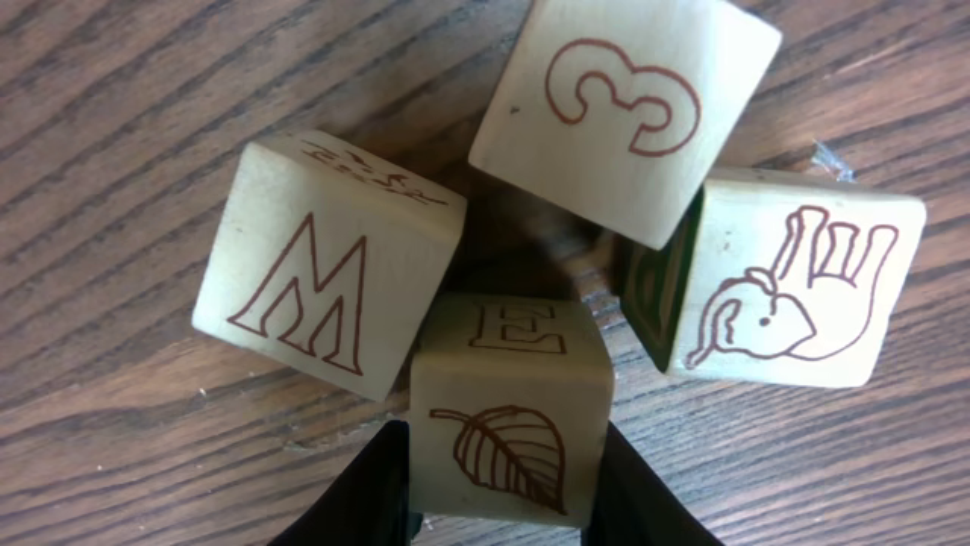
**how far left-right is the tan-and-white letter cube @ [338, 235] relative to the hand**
19 mm to the left.

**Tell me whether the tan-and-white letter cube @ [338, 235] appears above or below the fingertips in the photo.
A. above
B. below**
A. above

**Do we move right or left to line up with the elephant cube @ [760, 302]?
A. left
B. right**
B. right

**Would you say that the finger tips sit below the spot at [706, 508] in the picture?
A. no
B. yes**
A. no

